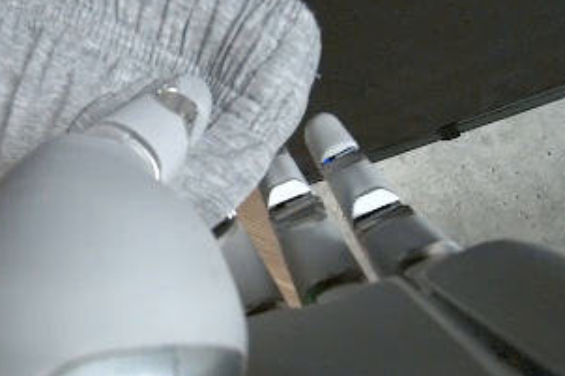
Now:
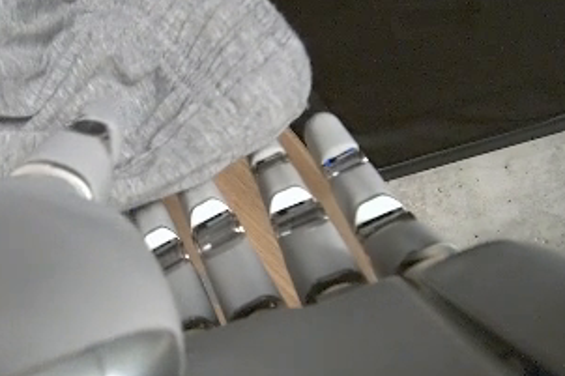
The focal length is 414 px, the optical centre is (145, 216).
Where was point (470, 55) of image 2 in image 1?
[363, 117]
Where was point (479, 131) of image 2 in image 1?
[376, 152]
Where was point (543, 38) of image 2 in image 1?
[409, 104]
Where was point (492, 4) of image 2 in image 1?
[373, 93]
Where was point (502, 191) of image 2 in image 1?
[398, 177]
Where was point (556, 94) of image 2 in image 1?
[423, 129]
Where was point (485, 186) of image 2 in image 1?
[388, 173]
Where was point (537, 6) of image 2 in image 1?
[402, 91]
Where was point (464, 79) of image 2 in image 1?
[361, 128]
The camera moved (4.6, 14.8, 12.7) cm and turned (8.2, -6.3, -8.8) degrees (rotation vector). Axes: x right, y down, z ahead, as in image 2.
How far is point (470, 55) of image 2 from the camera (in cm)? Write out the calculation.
Match in image 1: (363, 117)
Lens distortion: small, but non-square pixels can throw off triangulation
Depth by eye ≈ 39.5 cm
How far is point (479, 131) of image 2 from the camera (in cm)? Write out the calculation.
Match in image 1: (376, 152)
Lens distortion: small, but non-square pixels can throw off triangulation
Depth by eye ≈ 47.2 cm
